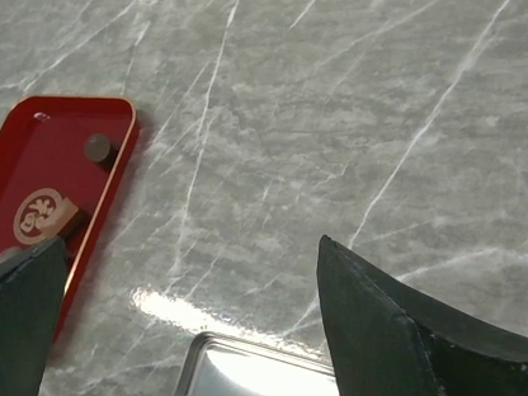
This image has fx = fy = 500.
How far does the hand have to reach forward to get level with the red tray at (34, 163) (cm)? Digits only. 25
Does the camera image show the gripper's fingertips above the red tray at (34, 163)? no
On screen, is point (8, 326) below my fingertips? yes
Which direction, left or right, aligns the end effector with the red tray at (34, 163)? left
